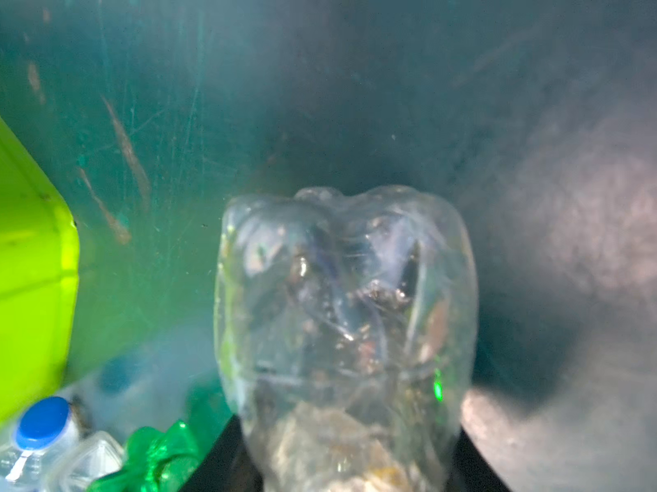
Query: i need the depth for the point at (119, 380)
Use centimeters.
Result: 21.0 centimeters
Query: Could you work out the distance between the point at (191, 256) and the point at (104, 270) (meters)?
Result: 0.090 meters
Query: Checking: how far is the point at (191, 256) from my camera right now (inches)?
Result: 5.5 inches
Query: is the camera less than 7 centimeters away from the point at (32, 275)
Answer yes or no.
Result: no
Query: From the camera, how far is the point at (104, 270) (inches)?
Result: 7.2 inches
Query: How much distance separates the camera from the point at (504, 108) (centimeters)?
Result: 6.9 centimeters
